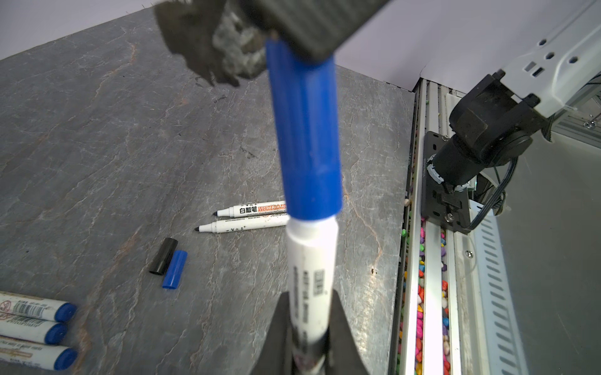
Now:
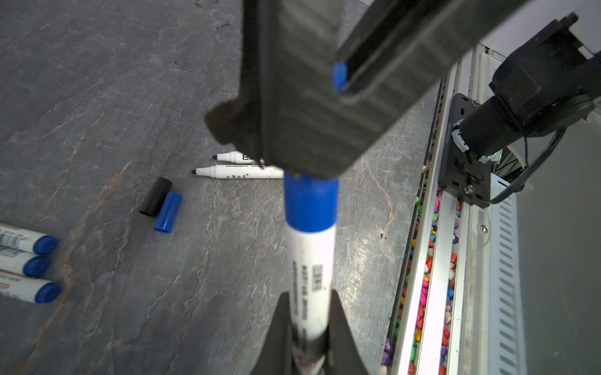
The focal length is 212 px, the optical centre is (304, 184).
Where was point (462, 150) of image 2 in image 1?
[438, 182]
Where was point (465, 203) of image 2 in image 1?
[448, 231]
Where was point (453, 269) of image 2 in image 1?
[445, 297]
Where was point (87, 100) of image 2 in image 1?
[105, 175]
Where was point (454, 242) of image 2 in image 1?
[443, 270]
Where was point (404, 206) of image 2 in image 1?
[391, 240]
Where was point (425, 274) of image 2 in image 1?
[419, 305]
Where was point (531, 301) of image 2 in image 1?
[527, 322]
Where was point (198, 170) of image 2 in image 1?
[201, 227]
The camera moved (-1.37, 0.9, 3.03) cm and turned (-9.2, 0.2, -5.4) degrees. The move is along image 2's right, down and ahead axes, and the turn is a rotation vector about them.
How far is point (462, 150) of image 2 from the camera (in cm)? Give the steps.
Match in image 1: (438, 182)
Lens distortion: small
With the camera's turn undone = (438, 182) rotated by (9.2, -0.2, 5.4) degrees = (439, 161)
Parallax in x = 439 - 462 = -23 px
Pixels from centre = 439 - 304 = 135 px
Depth = (focal length * move right - pixels from centre * move ahead) / parallax = (212 * (-1.37) - 135 * 3.03) / (-23) = (-290.44 - 409.05) / (-23) = -699.49 / (-23) = 30.4 cm
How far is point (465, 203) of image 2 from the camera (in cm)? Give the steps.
Match in image 1: (448, 231)
Lens distortion: small
With the camera's turn undone = (448, 231) rotated by (9.2, -0.2, 5.4) degrees = (440, 209)
Parallax in x = 440 - 465 = -25 px
Pixels from centre = 440 - 304 = 136 px
Depth = (focal length * move right - pixels from centre * move ahead) / parallax = (212 * (-1.37) - 136 * 3.03) / (-25) = (-290.44 - 412.08) / (-25) = -702.52 / (-25) = 28.1 cm
